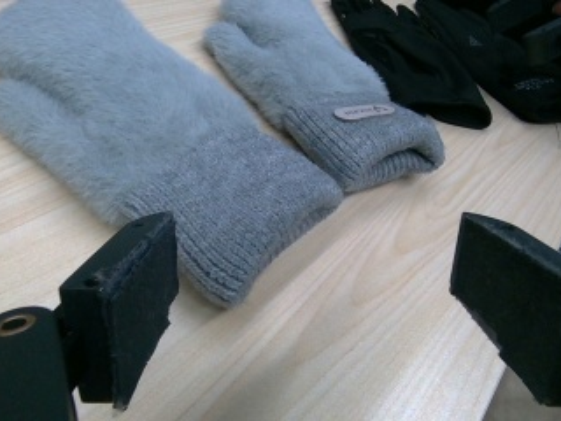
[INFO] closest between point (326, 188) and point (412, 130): point (326, 188)
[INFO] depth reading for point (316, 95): 0.229 m
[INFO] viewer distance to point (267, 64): 0.241 m
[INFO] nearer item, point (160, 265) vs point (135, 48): point (160, 265)
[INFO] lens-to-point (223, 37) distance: 0.266 m
